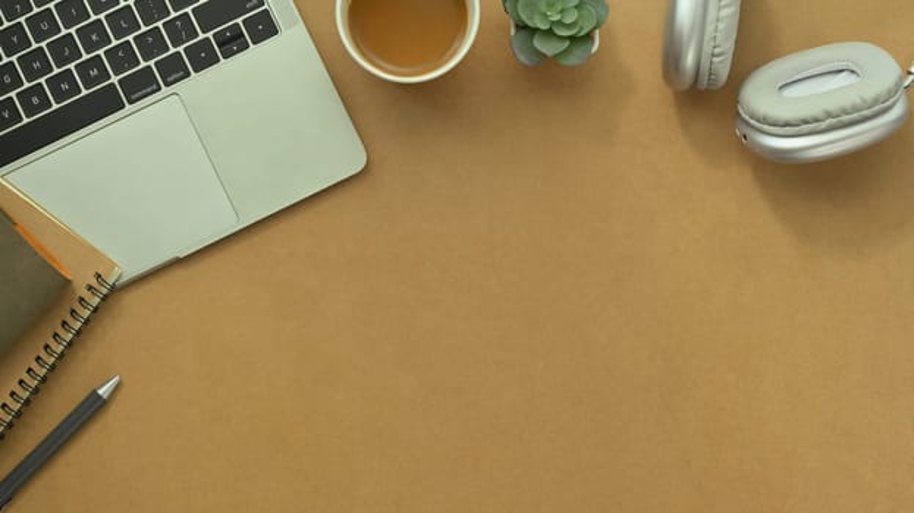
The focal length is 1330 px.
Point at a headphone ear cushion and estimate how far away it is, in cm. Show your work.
Position in the image: (825, 97)
Edges: (738, 107), (902, 74)
Apparent size = sqrt((902 - 738)^2 + (107 - 74)^2) = 167 px
True size ≈ 9.2 cm
Depth = focal length * true size / apparent size = 1330 * 9.2 / 167 = 73.3 cm
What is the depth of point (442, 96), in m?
0.790
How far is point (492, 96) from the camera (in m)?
0.789
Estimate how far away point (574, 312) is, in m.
0.795
